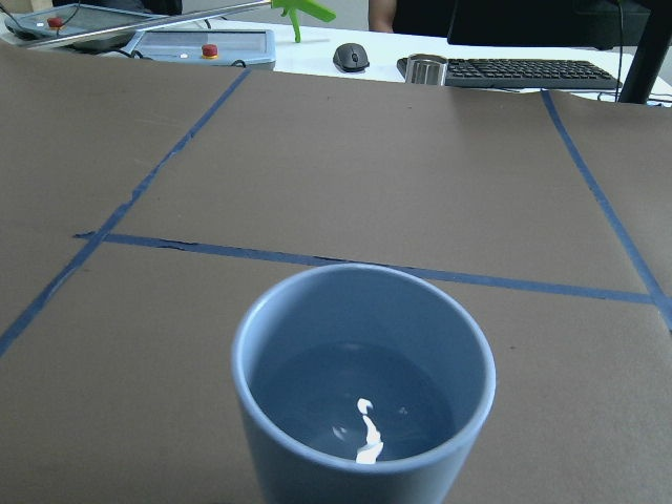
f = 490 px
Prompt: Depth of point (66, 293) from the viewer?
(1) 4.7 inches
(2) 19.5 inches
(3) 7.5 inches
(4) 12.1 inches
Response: 4

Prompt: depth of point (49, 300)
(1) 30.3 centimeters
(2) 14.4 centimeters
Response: 1

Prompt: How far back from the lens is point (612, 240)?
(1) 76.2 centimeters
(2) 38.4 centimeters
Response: 2

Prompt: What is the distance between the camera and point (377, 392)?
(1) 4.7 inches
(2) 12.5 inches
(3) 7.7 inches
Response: 3

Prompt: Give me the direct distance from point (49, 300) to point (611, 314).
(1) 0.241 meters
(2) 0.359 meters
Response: 2

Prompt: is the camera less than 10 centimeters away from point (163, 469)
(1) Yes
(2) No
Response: 2

